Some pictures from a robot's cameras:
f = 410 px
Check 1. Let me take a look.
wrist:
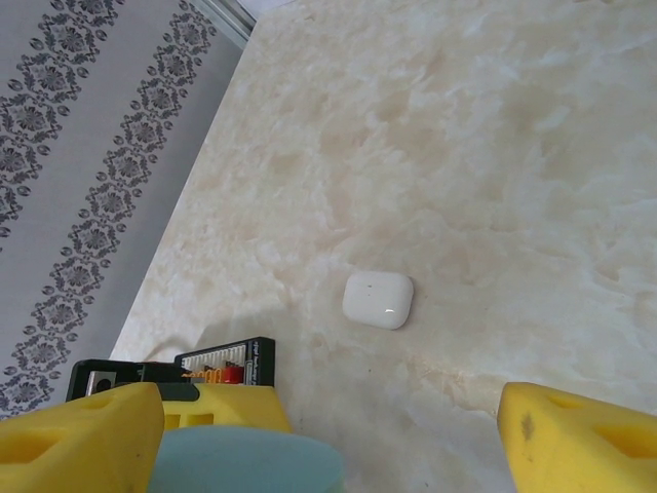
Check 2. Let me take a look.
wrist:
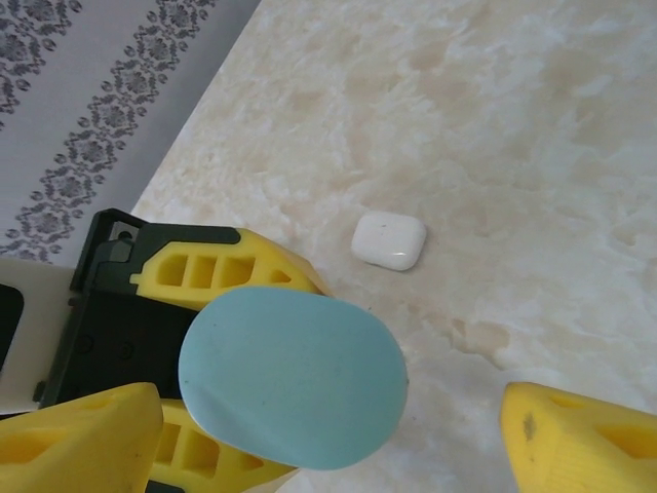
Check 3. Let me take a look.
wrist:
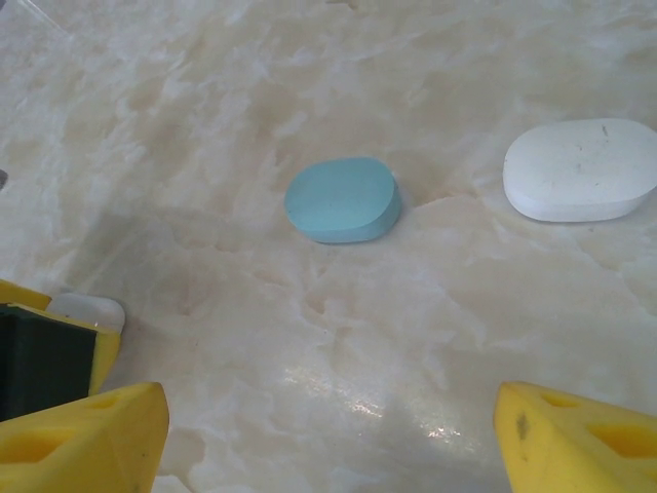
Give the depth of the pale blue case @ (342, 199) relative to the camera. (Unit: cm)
20.0
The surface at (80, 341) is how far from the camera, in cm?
21.1
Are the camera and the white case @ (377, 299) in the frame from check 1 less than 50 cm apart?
yep
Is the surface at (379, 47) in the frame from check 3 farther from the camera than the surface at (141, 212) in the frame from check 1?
nope
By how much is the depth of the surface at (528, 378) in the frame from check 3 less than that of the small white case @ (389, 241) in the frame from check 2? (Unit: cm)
14.9
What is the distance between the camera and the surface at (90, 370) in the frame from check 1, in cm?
17.0
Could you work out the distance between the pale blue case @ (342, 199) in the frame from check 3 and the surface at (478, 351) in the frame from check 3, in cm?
9.4
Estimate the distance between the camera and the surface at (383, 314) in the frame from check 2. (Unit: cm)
31.8
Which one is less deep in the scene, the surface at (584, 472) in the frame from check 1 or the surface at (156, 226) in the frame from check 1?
surface at (584, 472) in the frame from check 1
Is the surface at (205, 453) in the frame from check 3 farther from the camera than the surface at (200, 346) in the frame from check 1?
nope
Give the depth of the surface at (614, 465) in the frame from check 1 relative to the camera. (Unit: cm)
5.9
